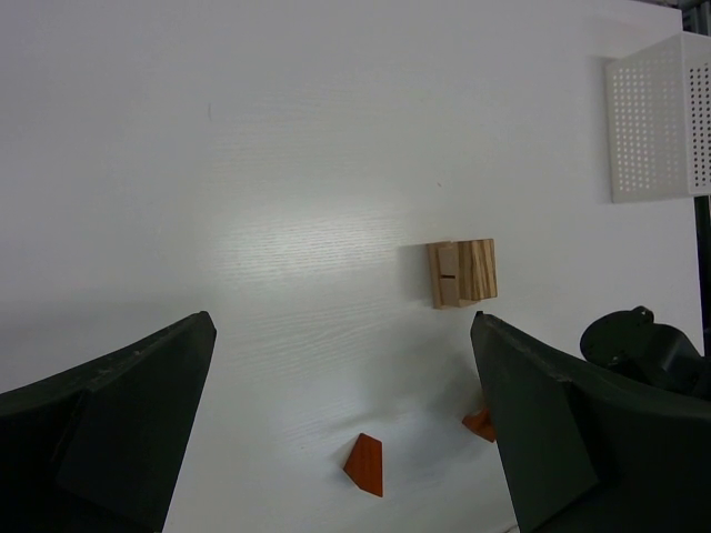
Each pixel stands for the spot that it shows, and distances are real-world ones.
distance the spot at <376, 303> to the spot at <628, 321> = 229 millimetres.
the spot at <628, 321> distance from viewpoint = 341 millimetres.
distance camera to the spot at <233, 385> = 398 millimetres.
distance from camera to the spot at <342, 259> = 444 millimetres.
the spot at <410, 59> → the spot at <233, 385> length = 388 millimetres.
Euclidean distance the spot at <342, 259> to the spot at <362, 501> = 257 millimetres.
